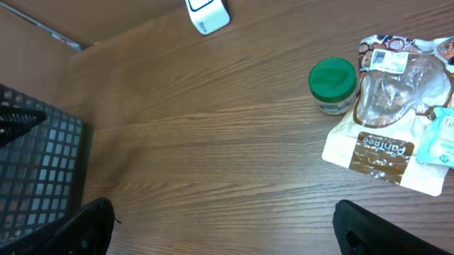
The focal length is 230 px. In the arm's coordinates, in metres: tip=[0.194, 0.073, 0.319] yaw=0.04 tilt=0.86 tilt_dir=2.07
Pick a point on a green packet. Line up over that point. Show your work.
Green packet: at (435, 151)
Spot straight below the gripper: (318, 203)
Gap right in the picture ≈ 0.154 m
Gap up in the picture ≈ 0.066 m
Picture right, in the arm's axes = (cos(yaw), sin(yaw)) = (cos(0.04), sin(0.04)) = (0.999, 0.040)
Picture up, in the arm's axes = (-sin(yaw), cos(yaw)) = (-0.040, 0.999)
Move = gap right * picture right + gap up * picture up = 0.154 * (0.999, 0.040) + 0.066 * (-0.040, 0.999) = (0.151, 0.072) m
New position = tip + move = (0.194, 0.073) + (0.151, 0.072) = (0.345, 0.145) m
Distance to move = sqrt(0.151^2 + 0.072^2) = 0.167 m
Already lined up (within 0.02 m)? 0.167 >= 0.02, so no
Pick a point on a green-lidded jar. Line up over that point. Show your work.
Green-lidded jar: at (333, 73)
Spot straight below the gripper: (318, 203)
Gap right in the picture ≈ 0.051 m
Gap up in the picture ≈ 0.184 m
Picture right, in the arm's axes = (cos(yaw), sin(yaw)) = (cos(0.04), sin(0.04)) = (0.999, 0.040)
Picture up, in the arm's axes = (-sin(yaw), cos(yaw)) = (-0.040, 0.999)
Move = gap right * picture right + gap up * picture up = 0.051 * (0.999, 0.040) + 0.184 * (-0.040, 0.999) = (0.044, 0.186) m
New position = tip + move = (0.194, 0.073) + (0.044, 0.186) = (0.238, 0.259) m
Distance to move = sqrt(0.044^2 + 0.186^2) = 0.191 m
Already lined up (within 0.02 m)? 0.191 >= 0.02, so no
